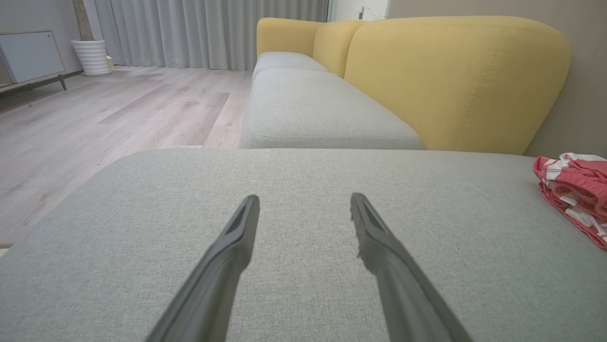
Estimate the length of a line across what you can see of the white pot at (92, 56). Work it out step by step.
Real size ≈ 28.4 cm
Edges: (79, 59), (106, 54)
Size in pixels = √((106 − 79)² + (59 − 54)²) = 27 px
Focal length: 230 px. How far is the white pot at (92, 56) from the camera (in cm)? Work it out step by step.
Distance = focal length × real size / size in pixels = 230 × 28.4 / 27 = 241.9 cm
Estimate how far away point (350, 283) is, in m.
0.228
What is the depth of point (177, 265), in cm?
23.0
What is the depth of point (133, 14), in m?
2.920
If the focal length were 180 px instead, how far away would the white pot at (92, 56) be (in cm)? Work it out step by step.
Distance = focal length × real size / size in pixels = 180 × 28.4 / 27 = 189.3 cm
